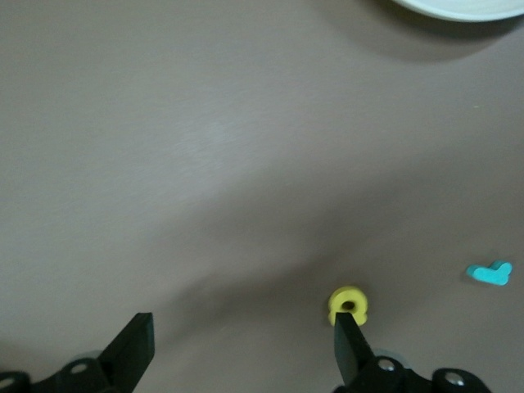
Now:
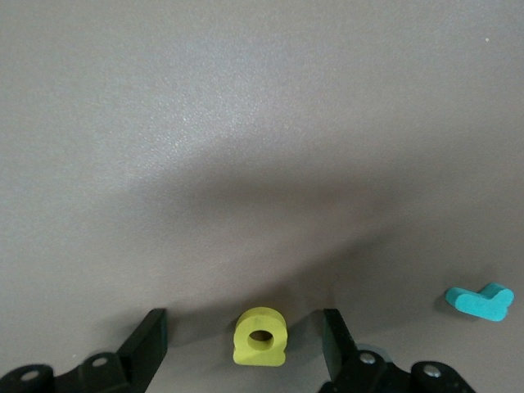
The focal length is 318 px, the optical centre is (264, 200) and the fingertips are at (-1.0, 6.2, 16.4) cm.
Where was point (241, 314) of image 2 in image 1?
[334, 292]
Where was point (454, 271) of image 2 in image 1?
[470, 253]
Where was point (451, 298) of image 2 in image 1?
[470, 272]
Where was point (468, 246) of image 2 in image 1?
[478, 235]
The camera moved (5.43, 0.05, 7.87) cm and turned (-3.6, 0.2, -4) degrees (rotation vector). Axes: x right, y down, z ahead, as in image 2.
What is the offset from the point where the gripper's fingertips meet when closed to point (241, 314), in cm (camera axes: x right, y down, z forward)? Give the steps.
In image 1: (334, 292)
Lens distortion: small
Without the rotation = (334, 292) rotated by (3.6, -0.2, 4) degrees = (326, 275)
Disparity in x = 326 - 241 = 85 px
Pixels from centre = 326 - 264 = 62 px
Depth = (focal length * move right - pixels from centre * move ahead) / disparity = (318 * 5.43 - 62 * 7.87) / 85 = (1726.74 - 487.94) / 85 = 1238.8 / 85 = 14.6 cm
Right of the camera = (x - centre x) * depth / focal length = (241 - 264) * 14.6 / 318 = -1.1 cm
Down from the camera = (y - centre y) * depth / focal length = (314 - 200) * 14.6 / 318 = 5.2 cm
Offset = (right, down, depth) - fingertips = (-1.1, 5.2, 14.6) - (-1.0, 6.2, 16.4) = (-0.1, -1.0, -1.8) cm
Between the fingers? maybe
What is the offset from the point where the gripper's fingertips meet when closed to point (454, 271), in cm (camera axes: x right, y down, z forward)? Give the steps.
In image 1: (470, 253)
Lens distortion: small
Without the rotation = (470, 253) rotated by (3.6, -0.2, 4) degrees = (463, 247)
Disparity in y = 247 - 271 = -24 px
Pixels from centre = 247 - 200 = 47 px
Depth = (focal length * move down - pixels from centre * move ahead) / disparity = (318 * 0.05 - 47 * 7.87) / (-24) = (15.9 - 369.89) / (-24) = -353.99 / (-24) = 14.7 cm
Right of the camera = (x - centre x) * depth / focal length = (454 - 264) * 14.7 / 318 = 8.8 cm
Down from the camera = (y - centre y) * depth / focal length = (271 - 200) * 14.7 / 318 = 3.3 cm
Offset = (right, down, depth) - fingertips = (8.8, 3.3, 14.7) - (-1.0, 6.2, 16.4) = (9.8, -2.9, -1.7) cm
Between the fingers? no
